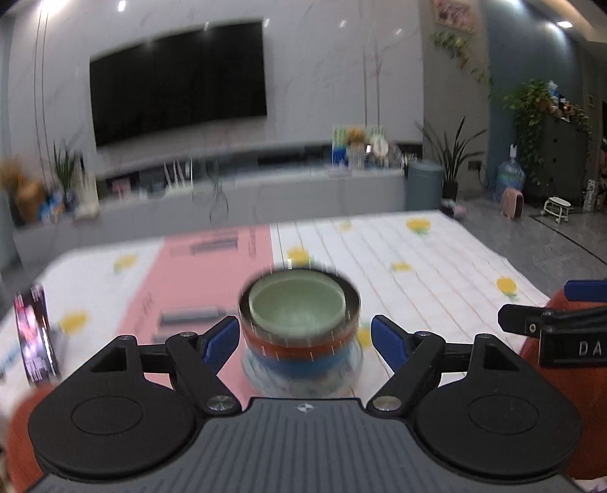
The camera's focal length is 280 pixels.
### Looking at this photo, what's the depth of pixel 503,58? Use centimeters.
around 151.6 centimeters

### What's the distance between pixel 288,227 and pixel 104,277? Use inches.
around 19.1 inches

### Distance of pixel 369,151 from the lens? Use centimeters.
around 176.4 centimeters

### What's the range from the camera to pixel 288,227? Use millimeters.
around 729 millimeters

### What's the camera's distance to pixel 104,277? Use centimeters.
around 54.5 centimeters

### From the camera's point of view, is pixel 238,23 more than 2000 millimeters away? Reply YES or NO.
NO

